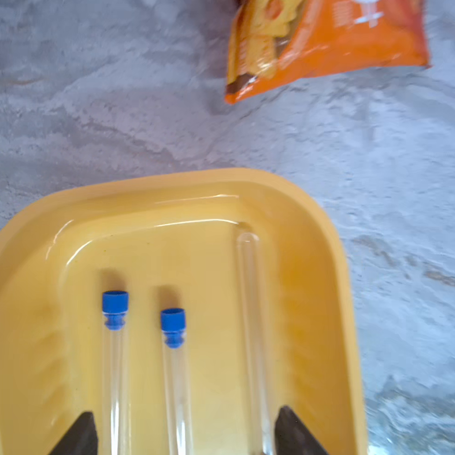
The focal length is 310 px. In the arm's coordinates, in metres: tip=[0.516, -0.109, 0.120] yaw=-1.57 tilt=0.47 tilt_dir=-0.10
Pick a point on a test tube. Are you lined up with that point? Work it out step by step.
Test tube: at (170, 316)
Where the gripper would land: (179, 335)
Gap right in the picture ~ -0.006 m
Gap up in the picture ~ 0.011 m
Picture right, in the arm's axes = (cos(yaw), sin(yaw)) = (cos(-1.57), sin(-1.57)) = (0.001, -1.000)
Picture up, in the arm's axes = (-sin(yaw), cos(yaw)) = (1.000, 0.001)
Move = gap right * picture right + gap up * picture up = -0.006 * (0.001, -1.000) + 0.011 * (1.000, 0.001) = (0.011, 0.006) m
New position = tip + move = (0.516, -0.109) + (0.011, 0.006) = (0.527, -0.103) m
Length of the move = sqrt(0.011**2 + 0.006**2) = 0.013 m
Lined up (within 0.02 m)? 0.013 < 0.02, so yes
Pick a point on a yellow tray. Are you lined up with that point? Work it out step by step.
Yellow tray: at (142, 237)
Where the gripper would land: (179, 335)
Gap right in the picture ~ -0.023 m
Gap up in the picture ~ 0.056 m
Picture right, in the arm's axes = (cos(yaw), sin(yaw)) = (cos(-1.57), sin(-1.57)) = (0.001, -1.000)
Picture up, in the arm's axes = (-sin(yaw), cos(yaw)) = (1.000, 0.001)
Move = gap right * picture right + gap up * picture up = -0.023 * (0.001, -1.000) + 0.056 * (1.000, 0.001) = (0.056, 0.023) m
New position = tip + move = (0.516, -0.109) + (0.056, 0.023) = (0.572, -0.086) m
Length of the move = sqrt(0.056**2 + 0.023**2) = 0.061 m
Lined up (within 0.02 m)? 0.061 >= 0.02, so no
